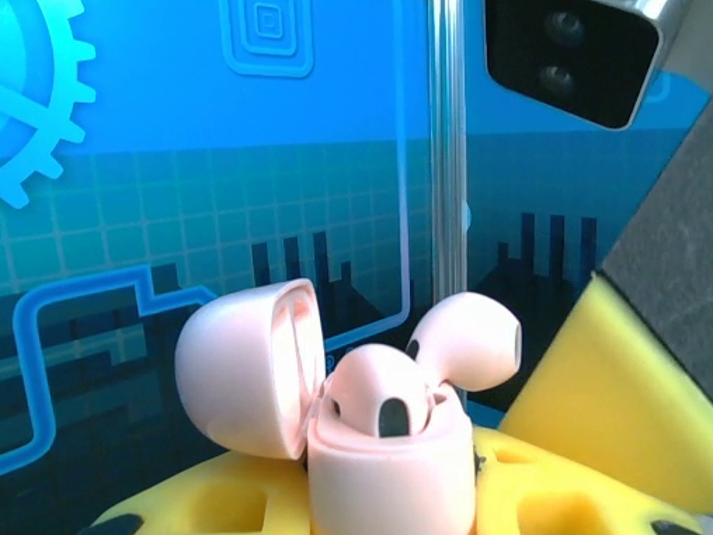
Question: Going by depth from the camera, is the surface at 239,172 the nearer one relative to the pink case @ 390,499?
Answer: No

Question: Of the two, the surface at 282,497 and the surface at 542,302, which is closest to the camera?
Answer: surface at 282,497

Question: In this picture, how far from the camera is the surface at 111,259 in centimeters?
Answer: 51.5

